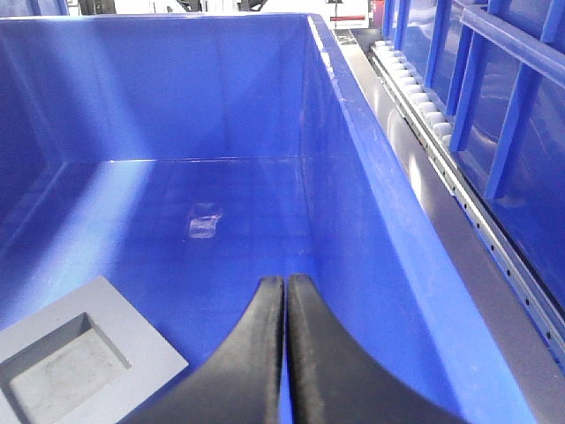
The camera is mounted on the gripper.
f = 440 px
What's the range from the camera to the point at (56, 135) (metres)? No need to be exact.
Roughly 0.53m from the viewpoint.

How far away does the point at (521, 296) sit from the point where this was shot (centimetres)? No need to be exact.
37cm from the camera.

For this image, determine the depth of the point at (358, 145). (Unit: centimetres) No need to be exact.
Around 23cm.

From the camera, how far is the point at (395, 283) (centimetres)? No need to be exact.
Approximately 16cm.

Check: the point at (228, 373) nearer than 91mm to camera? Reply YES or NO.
YES

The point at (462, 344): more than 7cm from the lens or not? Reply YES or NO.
YES

